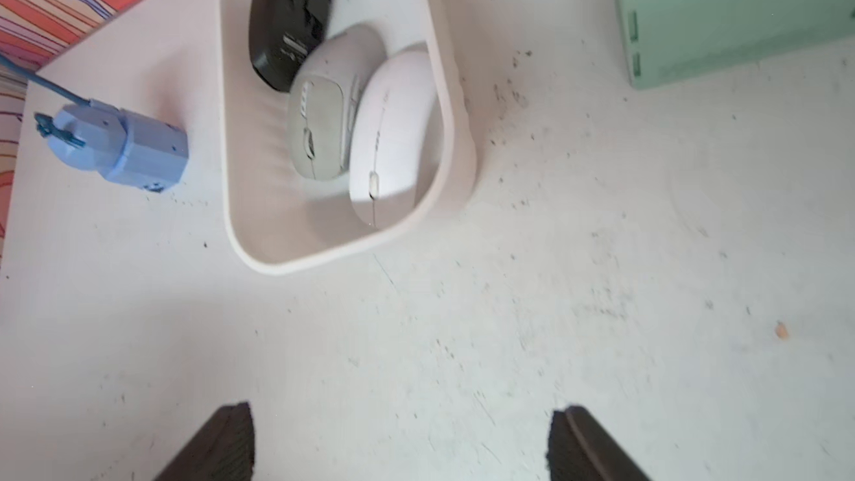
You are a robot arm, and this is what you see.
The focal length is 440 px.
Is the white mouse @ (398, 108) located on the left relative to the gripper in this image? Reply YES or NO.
YES
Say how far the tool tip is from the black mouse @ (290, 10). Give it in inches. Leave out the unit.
11.8
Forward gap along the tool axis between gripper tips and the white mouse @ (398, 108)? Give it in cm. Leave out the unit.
19.8
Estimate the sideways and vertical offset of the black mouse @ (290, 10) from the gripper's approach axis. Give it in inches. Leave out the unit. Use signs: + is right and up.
(-3.7, 2.0)
